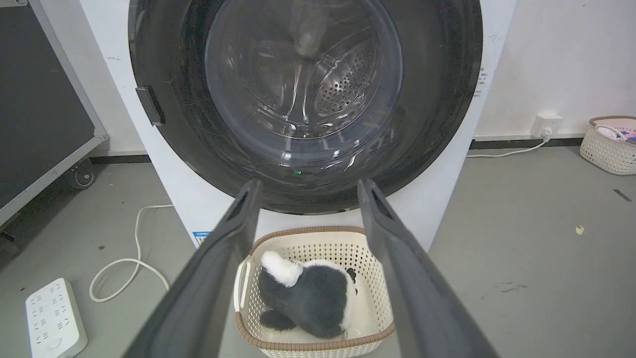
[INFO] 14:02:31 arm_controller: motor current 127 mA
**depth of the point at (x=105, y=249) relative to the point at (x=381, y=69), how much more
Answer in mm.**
366

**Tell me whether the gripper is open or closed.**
Open

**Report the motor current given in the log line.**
127 mA

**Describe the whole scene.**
A white front-loading washing machine with a dark round front stands on a grey floor. In front of it is a cream basket with a brown rim, holding a dark grey and white plush item. A white power strip lies on the floor at the left, and another basket sits by the wall at the right.

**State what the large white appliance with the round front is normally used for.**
Washing clothes

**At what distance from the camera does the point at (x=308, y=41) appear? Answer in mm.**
368

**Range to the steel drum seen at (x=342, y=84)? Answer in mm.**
414

